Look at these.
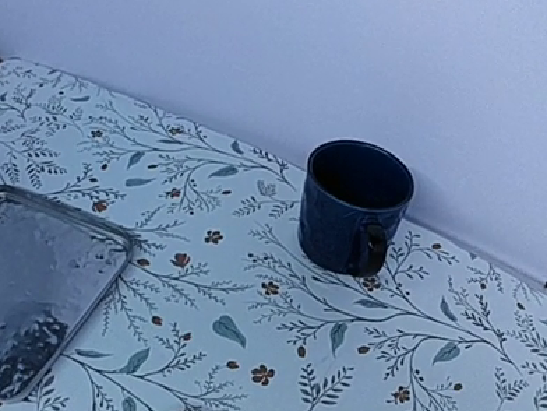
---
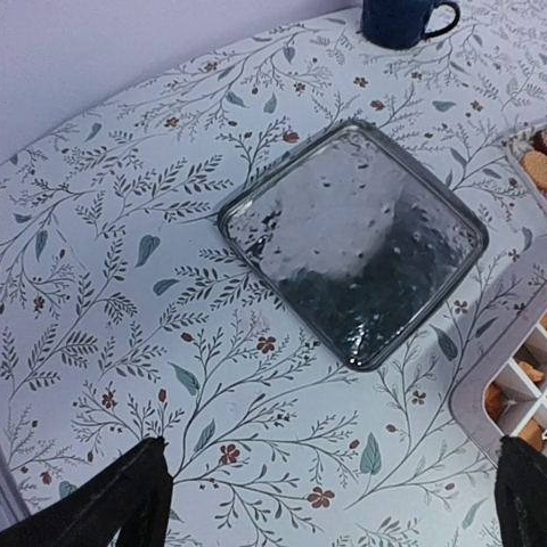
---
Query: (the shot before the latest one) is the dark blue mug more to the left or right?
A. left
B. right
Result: B
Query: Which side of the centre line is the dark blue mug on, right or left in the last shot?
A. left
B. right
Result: B
